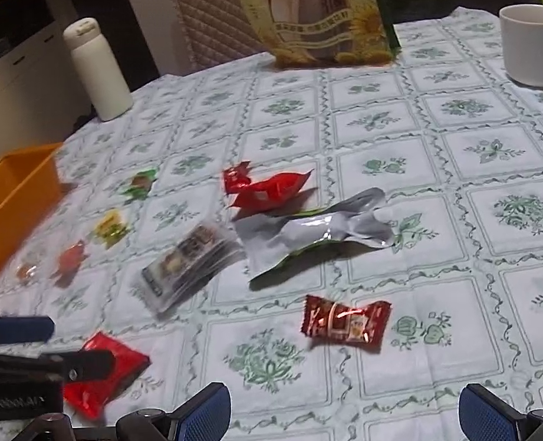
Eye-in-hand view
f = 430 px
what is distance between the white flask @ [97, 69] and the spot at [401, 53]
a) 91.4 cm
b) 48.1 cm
b
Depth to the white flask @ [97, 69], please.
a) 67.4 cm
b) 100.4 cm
a
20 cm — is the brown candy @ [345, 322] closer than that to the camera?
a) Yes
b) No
b
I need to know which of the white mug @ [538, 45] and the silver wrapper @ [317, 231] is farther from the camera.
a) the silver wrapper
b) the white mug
b
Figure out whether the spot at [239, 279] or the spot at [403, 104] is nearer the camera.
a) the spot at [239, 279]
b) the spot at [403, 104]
a
